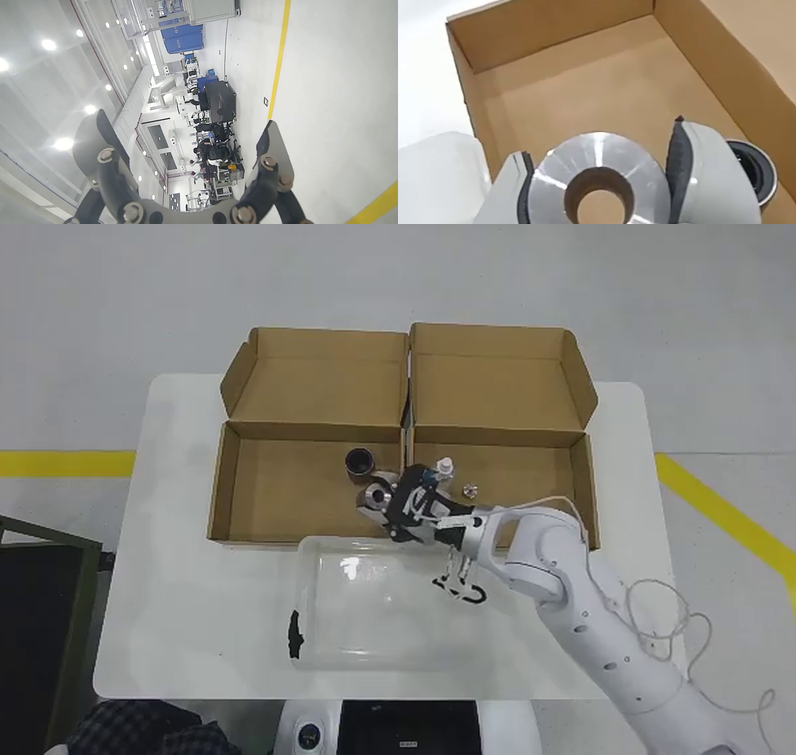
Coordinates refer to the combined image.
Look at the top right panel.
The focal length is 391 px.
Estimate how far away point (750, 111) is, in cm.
31.8
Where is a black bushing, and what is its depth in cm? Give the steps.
Pixel: (762, 167)
Endpoints: (744, 141), (773, 198)
Apparent size = √((773 − 744)² + (198 − 141)²) = 64 px
Actual size ≈ 4.1 cm
Depth = focal length × actual size / apparent size = 391 × 4.1 / 64 = 25.0 cm
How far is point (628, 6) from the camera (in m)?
0.411
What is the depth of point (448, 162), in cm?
24.8
